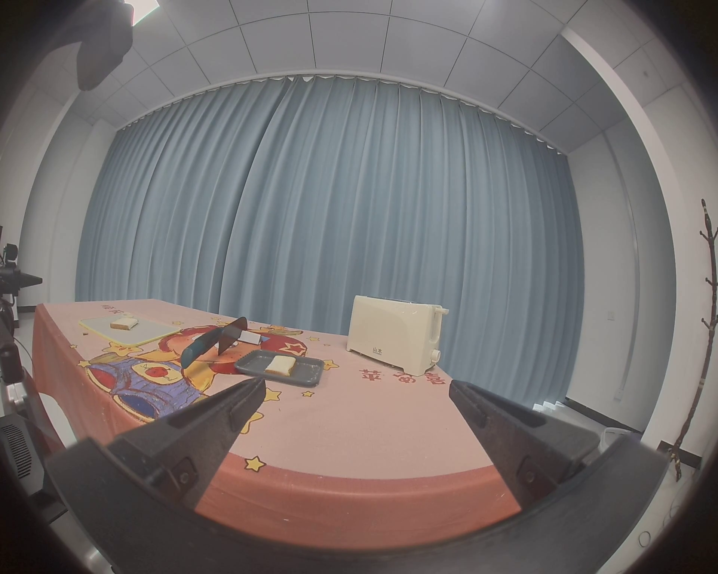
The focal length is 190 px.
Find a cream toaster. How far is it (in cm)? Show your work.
Position in the image: (397, 333)
Edge pixels: (390, 364), (402, 301)
Apparent size = √((402 − 390)² + (364 − 301)²) = 64 px
True size ≈ 15.1 cm
Depth = focal length × true size ÷ apparent size = 190 × 15.1 ÷ 64 = 44.8 cm
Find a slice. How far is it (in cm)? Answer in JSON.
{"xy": [282, 363], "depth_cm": 33.9}
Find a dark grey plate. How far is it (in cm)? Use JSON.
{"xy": [307, 369], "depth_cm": 35.9}
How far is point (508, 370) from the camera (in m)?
1.23
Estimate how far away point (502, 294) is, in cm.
123.6
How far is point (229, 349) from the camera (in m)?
0.38
